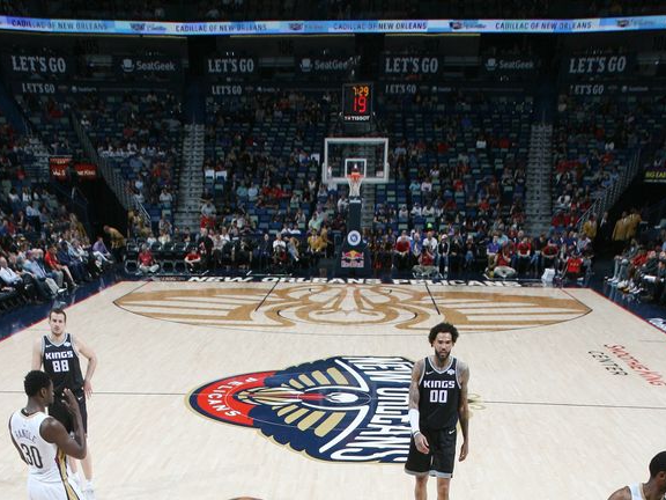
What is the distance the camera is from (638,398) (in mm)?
8425

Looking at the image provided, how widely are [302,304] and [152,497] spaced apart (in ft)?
28.0

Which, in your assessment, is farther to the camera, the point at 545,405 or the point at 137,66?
the point at 137,66

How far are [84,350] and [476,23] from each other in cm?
2208

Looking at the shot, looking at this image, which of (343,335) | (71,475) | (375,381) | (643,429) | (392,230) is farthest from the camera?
(392,230)

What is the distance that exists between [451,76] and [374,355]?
21881 mm

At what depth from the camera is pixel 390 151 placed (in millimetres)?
25361

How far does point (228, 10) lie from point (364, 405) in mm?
23567

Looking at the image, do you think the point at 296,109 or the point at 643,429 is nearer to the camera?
the point at 643,429

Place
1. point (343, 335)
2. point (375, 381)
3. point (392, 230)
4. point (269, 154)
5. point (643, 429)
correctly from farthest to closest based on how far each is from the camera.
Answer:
point (269, 154) → point (392, 230) → point (343, 335) → point (375, 381) → point (643, 429)

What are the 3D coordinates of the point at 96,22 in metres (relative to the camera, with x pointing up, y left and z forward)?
(8.80, 9.15, 23.66)

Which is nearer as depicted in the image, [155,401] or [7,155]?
[155,401]

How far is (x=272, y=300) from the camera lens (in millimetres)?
14432

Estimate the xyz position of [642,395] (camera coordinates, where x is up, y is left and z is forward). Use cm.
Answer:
(-196, -418, 856)

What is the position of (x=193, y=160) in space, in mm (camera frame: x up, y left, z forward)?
(3808, 5925, 26130)

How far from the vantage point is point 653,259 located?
15.8 meters

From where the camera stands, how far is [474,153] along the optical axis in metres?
25.5

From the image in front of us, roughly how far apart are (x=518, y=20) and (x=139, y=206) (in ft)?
52.2

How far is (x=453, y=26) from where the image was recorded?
23935mm

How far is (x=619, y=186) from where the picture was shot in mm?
22513

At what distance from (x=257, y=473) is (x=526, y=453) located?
113 inches

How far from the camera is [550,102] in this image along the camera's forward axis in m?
26.6

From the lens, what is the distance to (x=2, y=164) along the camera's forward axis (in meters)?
21.2
